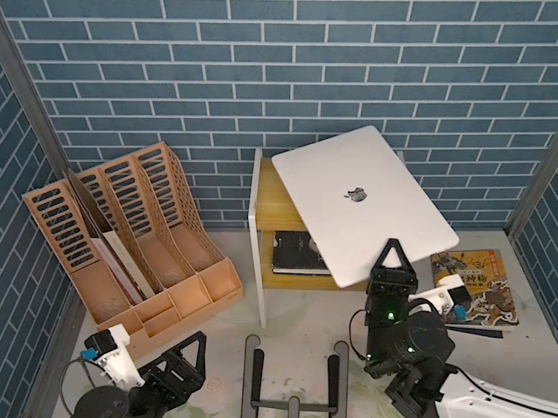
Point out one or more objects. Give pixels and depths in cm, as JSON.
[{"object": "books in file organizer", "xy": [135, 290], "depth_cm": 93.8}]
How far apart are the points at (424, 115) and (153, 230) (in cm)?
73.8
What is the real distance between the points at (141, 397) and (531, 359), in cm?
84.4
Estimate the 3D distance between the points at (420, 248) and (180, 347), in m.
0.390
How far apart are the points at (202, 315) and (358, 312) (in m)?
0.470
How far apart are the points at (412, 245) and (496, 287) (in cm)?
50.2
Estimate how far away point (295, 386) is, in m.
0.945
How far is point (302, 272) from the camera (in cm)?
91.1
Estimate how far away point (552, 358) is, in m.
0.985
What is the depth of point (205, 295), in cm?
102.5
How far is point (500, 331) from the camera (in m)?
1.016
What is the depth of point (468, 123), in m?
1.026
